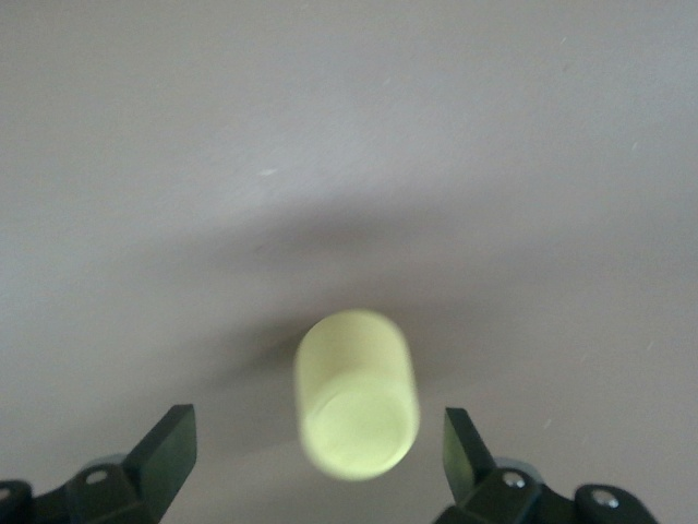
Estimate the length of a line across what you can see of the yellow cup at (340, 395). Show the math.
Physical span: about 6.3 cm
Endpoints: (297, 400), (414, 389)
Apparent span = sqrt((414 - 297)^2 + (400 - 389)^2) = 118 px
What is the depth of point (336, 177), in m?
0.273
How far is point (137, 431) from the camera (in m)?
0.288
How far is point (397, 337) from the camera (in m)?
0.271
